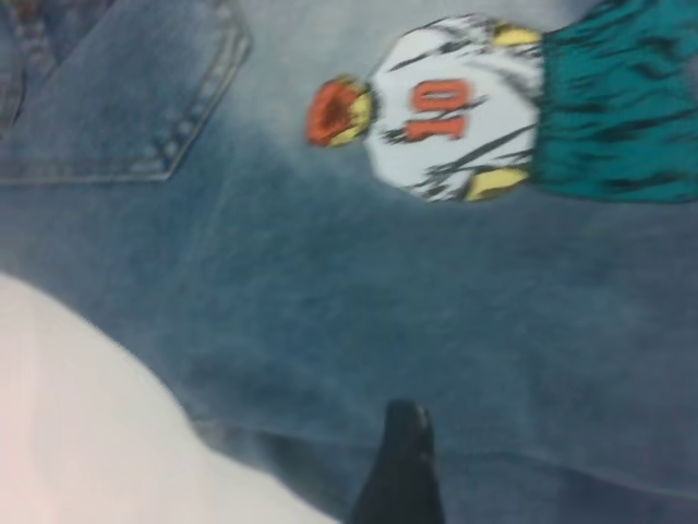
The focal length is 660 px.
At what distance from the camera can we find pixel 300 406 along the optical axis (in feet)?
0.926

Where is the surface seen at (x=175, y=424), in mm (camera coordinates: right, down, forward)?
(-79, 74, 313)

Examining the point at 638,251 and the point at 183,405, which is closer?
the point at 638,251

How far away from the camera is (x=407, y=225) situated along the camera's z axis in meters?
0.265

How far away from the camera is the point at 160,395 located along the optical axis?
318 millimetres

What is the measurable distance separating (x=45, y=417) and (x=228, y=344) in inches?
4.39

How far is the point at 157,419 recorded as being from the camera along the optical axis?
12.47 inches

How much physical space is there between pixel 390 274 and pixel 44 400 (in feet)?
0.644

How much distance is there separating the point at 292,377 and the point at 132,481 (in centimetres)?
10.1

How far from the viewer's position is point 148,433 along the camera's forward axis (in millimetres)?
317

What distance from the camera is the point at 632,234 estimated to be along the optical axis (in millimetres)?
226

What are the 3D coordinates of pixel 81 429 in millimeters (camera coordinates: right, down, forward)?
(-129, 80, 330)

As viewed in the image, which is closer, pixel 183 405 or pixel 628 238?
pixel 628 238

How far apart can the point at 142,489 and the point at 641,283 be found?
0.777 feet

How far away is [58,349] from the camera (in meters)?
0.341

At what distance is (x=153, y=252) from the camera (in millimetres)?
326

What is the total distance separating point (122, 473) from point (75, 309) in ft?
0.281

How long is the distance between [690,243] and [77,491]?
28.9 centimetres

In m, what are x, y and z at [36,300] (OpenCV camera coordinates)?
(-0.160, 0.017, 0.350)

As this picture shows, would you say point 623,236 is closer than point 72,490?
Yes

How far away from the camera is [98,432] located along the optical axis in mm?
326
